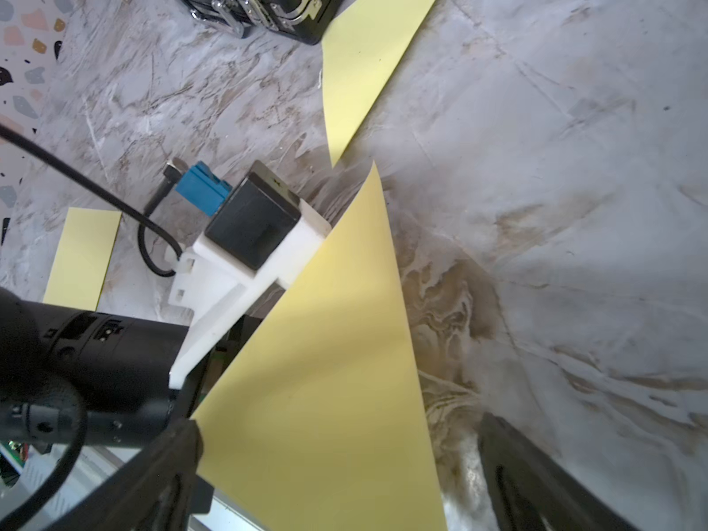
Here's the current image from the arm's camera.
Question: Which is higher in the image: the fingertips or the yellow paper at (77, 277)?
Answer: the yellow paper at (77, 277)

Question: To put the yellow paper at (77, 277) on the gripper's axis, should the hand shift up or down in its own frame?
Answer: down

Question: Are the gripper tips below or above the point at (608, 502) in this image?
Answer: above

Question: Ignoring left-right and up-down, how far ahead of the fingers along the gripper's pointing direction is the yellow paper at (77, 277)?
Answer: 27 centimetres

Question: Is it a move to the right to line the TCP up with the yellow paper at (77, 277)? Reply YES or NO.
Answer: NO

